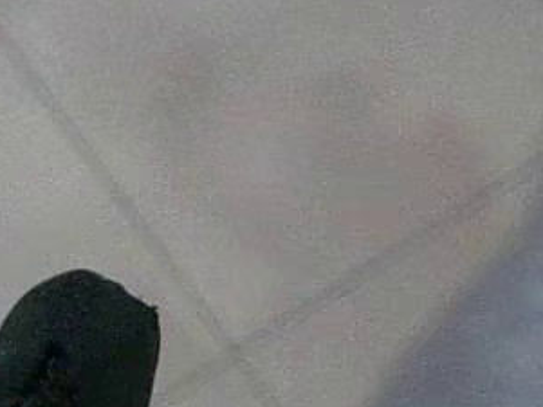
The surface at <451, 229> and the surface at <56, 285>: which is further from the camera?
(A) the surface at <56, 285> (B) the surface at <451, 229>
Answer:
(B) the surface at <451, 229>
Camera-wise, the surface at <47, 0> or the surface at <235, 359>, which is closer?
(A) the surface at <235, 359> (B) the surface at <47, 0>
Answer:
(A) the surface at <235, 359>
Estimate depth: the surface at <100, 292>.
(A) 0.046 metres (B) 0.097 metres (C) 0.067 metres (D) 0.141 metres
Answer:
(B) 0.097 metres
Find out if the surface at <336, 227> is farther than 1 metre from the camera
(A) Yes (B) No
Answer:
(B) No
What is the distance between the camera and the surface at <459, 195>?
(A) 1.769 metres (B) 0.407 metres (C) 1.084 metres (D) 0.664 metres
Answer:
(D) 0.664 metres
